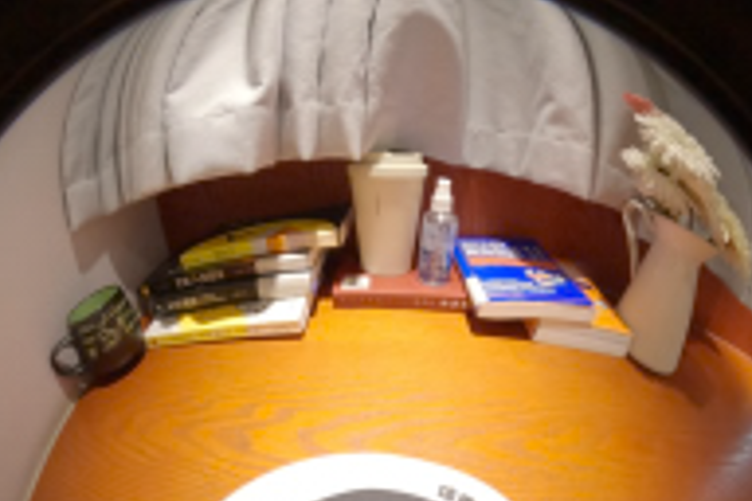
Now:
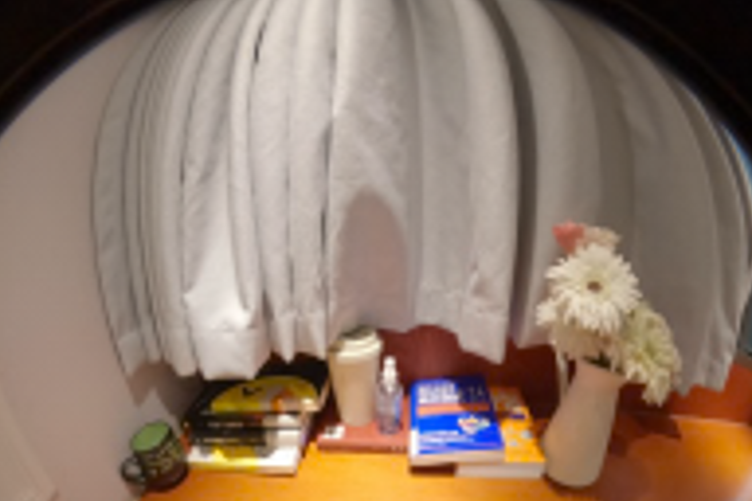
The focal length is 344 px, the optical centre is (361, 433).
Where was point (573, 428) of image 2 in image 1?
[660, 298]
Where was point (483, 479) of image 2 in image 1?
[565, 348]
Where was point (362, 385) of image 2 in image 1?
[402, 214]
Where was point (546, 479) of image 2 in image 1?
[630, 359]
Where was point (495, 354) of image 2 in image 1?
[582, 187]
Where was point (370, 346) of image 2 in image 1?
[415, 164]
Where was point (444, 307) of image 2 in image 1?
[497, 148]
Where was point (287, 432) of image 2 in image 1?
[292, 276]
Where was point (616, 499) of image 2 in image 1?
[695, 394]
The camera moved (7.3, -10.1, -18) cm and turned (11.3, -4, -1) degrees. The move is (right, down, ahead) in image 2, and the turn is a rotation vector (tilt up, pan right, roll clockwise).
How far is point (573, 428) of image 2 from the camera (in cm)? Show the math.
Same point in image 1: (660, 298)
Lens distortion: too large to triangulate
Estimated depth ≈ 45.0 cm
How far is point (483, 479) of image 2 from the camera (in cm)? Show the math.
Same point in image 1: (565, 348)
Lens distortion: too large to triangulate
Estimated depth ≈ 51.9 cm
